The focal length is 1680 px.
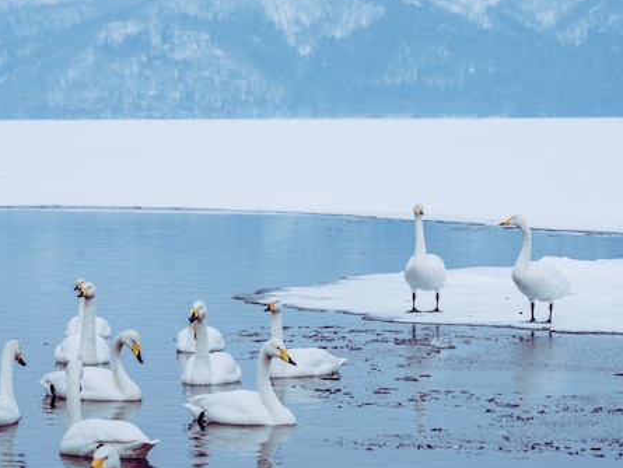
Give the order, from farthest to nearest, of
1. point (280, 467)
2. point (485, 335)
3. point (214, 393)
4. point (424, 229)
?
point (424, 229) → point (485, 335) → point (214, 393) → point (280, 467)

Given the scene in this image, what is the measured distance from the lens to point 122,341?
1610 centimetres

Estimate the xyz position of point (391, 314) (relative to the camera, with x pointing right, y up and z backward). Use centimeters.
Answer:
(109, -110, -2290)

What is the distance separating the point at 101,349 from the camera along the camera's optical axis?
18547mm

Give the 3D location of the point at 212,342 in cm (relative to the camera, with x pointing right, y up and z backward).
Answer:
(-113, -124, -1912)

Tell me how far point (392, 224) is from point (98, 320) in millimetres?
20894

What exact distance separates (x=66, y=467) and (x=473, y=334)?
8.77 m

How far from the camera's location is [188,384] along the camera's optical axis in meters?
17.2

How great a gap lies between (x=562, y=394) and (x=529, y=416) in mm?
1328

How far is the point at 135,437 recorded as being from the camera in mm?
13504

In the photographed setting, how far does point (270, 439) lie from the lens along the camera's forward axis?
48.0ft

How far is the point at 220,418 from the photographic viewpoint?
49.8 feet

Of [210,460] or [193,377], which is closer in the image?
[210,460]

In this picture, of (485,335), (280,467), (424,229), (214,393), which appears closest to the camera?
(280,467)

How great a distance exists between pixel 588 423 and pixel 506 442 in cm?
122

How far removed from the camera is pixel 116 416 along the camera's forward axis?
617 inches

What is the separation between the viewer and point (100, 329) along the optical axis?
797 inches

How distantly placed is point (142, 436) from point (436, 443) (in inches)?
100

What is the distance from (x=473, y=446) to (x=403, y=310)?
30.2 feet

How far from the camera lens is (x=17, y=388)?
17.2 meters

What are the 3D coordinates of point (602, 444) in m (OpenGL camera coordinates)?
(2.49, -1.80, -14.28)

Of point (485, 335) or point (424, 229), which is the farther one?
point (424, 229)

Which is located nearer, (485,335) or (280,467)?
(280,467)
